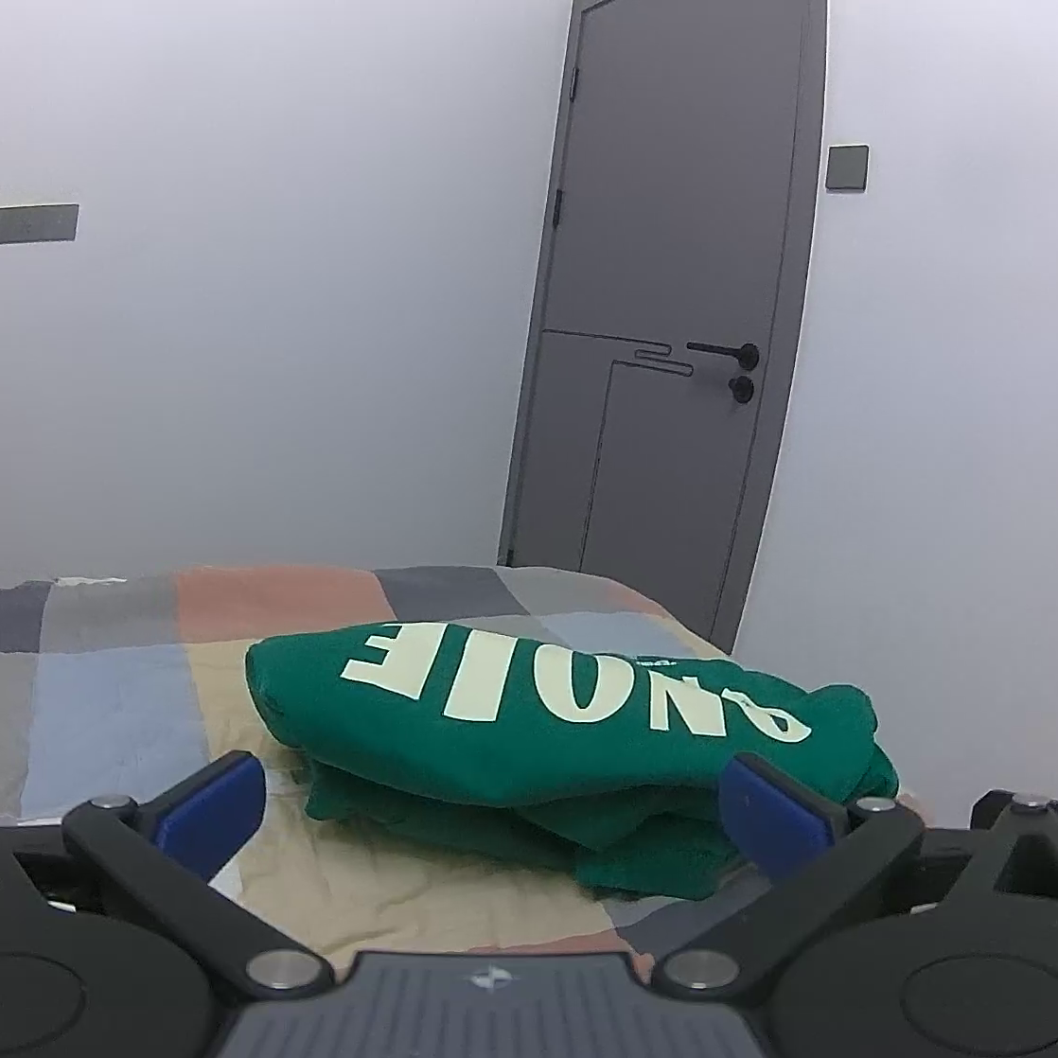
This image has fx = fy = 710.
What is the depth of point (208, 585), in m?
0.83
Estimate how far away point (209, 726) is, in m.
0.61
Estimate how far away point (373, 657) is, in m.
0.51
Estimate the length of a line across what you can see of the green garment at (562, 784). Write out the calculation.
Actual size ~ 16.4 cm
Edge pixels: (552, 867), (580, 654)
Size in pixels = sqrt((580 - 552)**2 + (867 - 654)**2) = 215 px
